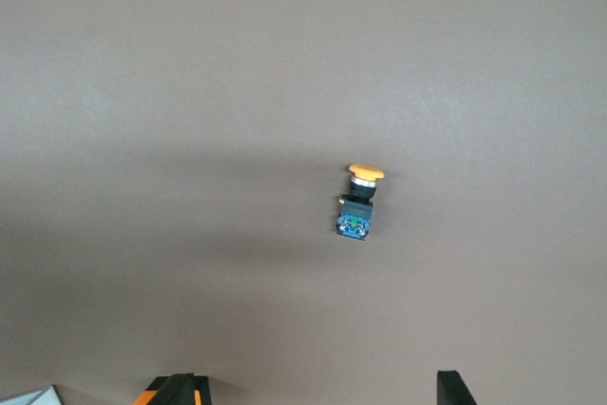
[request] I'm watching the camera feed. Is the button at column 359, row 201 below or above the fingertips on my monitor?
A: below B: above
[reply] B: above
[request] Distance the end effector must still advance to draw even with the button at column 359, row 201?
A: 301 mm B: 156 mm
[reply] A: 301 mm
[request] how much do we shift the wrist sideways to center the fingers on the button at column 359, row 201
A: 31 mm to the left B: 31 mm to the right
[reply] B: 31 mm to the right
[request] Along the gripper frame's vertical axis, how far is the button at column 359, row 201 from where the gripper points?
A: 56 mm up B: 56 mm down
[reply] A: 56 mm up
